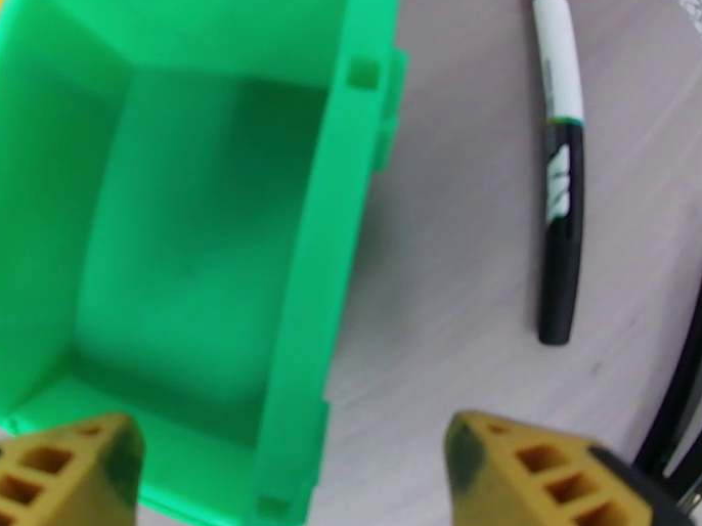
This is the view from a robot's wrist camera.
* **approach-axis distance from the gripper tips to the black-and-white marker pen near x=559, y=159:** 0.068 meters.
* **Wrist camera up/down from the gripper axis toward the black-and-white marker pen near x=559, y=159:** Up.
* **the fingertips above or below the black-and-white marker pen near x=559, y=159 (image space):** Below.
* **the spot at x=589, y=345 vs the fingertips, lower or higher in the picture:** Higher.
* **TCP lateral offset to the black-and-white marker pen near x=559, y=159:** Right 0.089 meters.
